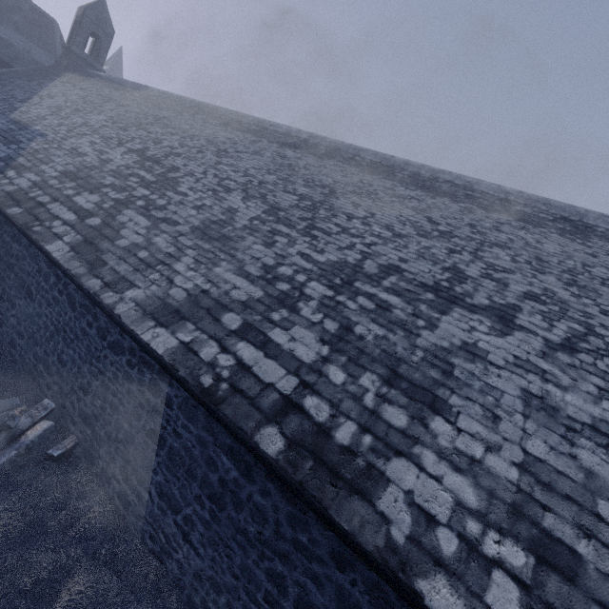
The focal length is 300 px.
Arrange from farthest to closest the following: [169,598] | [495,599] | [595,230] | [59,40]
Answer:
[59,40], [595,230], [169,598], [495,599]

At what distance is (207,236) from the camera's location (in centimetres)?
646

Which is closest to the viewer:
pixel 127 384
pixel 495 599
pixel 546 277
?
pixel 495 599

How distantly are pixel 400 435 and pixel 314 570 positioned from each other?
166 centimetres

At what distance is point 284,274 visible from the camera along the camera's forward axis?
5.59 metres

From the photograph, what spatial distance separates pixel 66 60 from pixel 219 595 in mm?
26571

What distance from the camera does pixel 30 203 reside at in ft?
23.4

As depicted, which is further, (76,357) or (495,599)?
(76,357)

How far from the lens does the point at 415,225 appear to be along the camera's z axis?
7098 millimetres

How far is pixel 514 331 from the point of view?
4727mm

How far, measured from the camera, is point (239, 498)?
370cm

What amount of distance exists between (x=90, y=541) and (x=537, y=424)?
234 inches

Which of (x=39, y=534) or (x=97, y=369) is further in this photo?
(x=97, y=369)

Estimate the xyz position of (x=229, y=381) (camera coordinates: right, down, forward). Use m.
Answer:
(-0.98, 1.00, 3.99)

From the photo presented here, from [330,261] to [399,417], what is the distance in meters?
3.22

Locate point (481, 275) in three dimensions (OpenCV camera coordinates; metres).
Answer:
(3.34, -0.55, 5.77)

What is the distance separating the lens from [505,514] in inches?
119

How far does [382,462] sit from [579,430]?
8.00ft

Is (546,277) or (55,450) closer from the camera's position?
(55,450)

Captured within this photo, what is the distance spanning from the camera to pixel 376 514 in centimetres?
299

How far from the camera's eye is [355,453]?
3400mm

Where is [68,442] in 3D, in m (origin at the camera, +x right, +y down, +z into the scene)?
(-3.99, 2.33, 5.13)

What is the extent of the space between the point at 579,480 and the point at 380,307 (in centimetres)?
305
